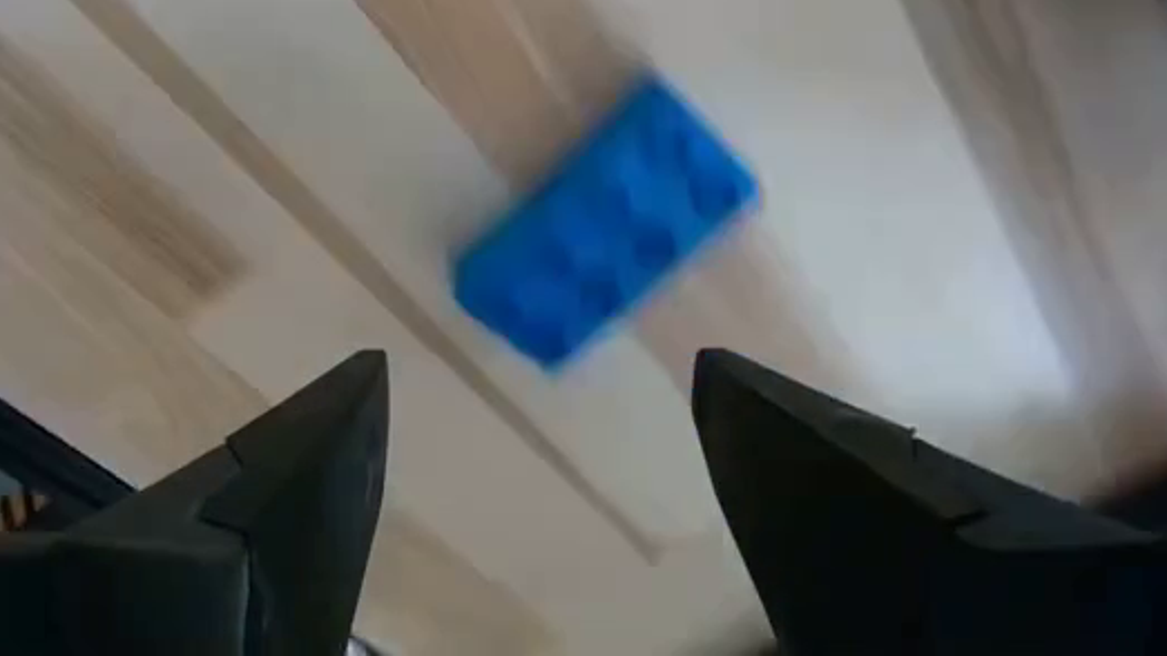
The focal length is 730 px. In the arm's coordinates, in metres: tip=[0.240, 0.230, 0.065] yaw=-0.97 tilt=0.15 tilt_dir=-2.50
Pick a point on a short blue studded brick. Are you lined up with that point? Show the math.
Short blue studded brick: pixel (603, 246)
Where the gripper would land: (527, 198)
Offset right in the picture: about 0.017 m
Offset up in the picture: about -0.008 m
Picture right, in the arm's axes = (cos(yaw), sin(yaw)) = (cos(-0.97), sin(-0.97)) = (0.565, -0.825)
Picture up, in the arm's axes = (-sin(yaw), cos(yaw)) = (0.825, 0.565)
Move = offset right * picture right + offset up * picture up = 0.017 * (0.565, -0.825) + (-0.008) * (0.825, 0.565) = (0.003, -0.019) m
Target = tip + move = (0.240, 0.230) + (0.003, -0.019) = (0.243, 0.211) m
Length of the move = sqrt(0.003^2 + (-0.019)^2) = 0.019 m
Lined up (within 0.02 m)? 0.019 < 0.02, so yes
